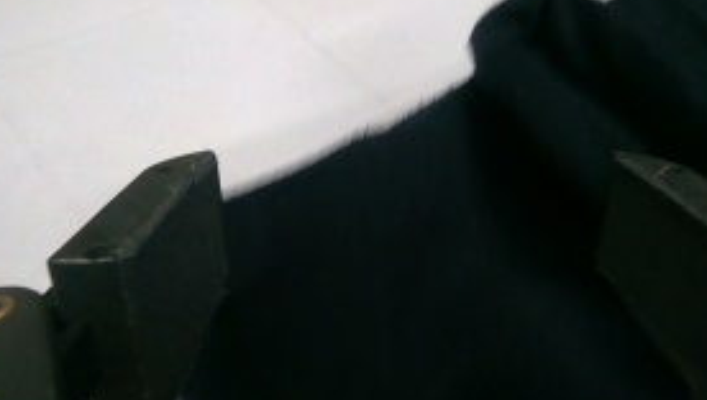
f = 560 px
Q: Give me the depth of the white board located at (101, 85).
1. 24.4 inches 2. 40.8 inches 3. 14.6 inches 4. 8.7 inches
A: 4
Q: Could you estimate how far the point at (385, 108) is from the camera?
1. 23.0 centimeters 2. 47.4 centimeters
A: 1
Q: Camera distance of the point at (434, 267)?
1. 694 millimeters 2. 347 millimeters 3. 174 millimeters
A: 3
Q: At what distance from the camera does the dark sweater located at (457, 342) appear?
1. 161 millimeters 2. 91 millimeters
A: 1
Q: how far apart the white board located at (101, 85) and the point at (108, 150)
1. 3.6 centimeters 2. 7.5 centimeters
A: 1
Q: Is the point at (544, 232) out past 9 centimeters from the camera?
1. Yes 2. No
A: 1
